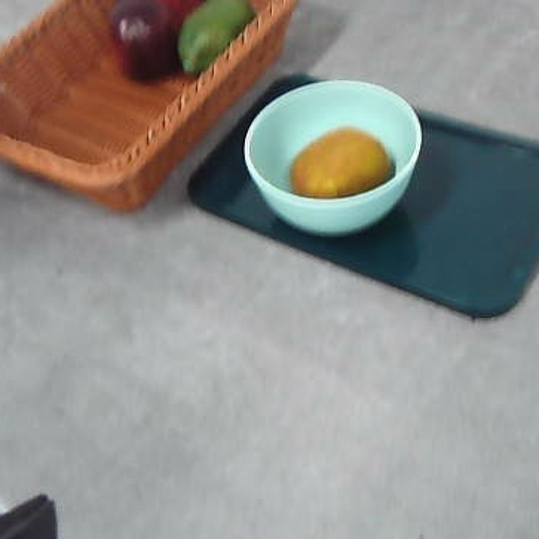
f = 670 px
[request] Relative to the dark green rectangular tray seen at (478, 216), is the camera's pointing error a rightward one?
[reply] no
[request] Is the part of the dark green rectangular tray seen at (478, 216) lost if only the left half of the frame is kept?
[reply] yes
